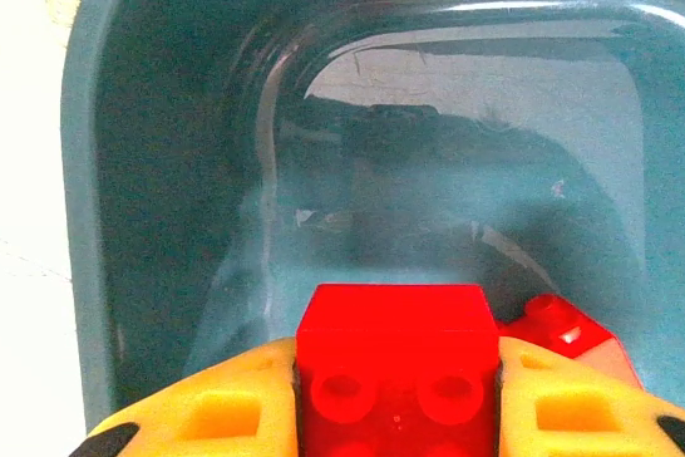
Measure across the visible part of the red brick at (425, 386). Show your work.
Real span ~ 3.0 cm
Edge pixels: (302, 386), (493, 386)
Span in pixels = 493 - 302 = 191 px
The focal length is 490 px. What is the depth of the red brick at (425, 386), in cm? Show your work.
Depth = focal length * real span / span in pixels = 490 * 3.0 / 191 = 7.7 cm
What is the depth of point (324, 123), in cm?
13.4
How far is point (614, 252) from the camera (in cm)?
13.9
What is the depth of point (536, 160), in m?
0.137
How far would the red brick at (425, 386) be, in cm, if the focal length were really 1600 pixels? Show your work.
Depth = focal length * real span / span in pixels = 1600 * 3.0 / 191 = 25.1 cm
